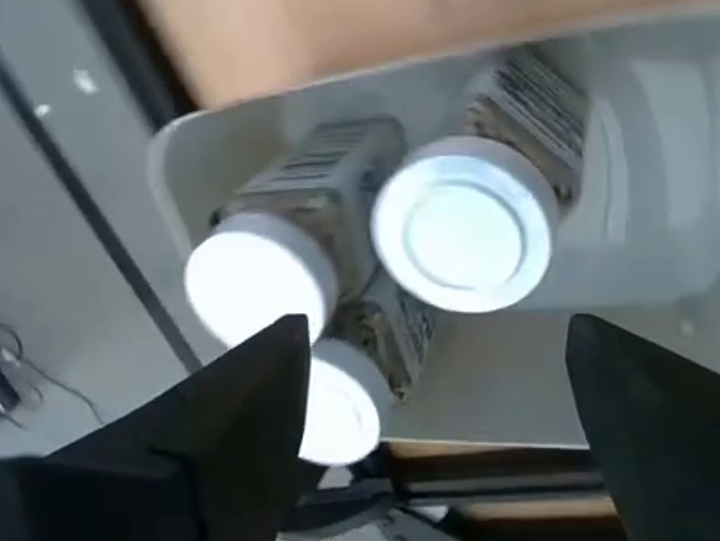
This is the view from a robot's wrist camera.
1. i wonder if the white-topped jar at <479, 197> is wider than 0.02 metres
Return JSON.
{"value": true}
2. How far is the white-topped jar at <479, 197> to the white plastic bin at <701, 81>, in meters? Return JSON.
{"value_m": 0.120}
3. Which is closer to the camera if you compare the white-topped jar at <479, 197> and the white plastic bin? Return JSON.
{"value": "white-topped jar"}
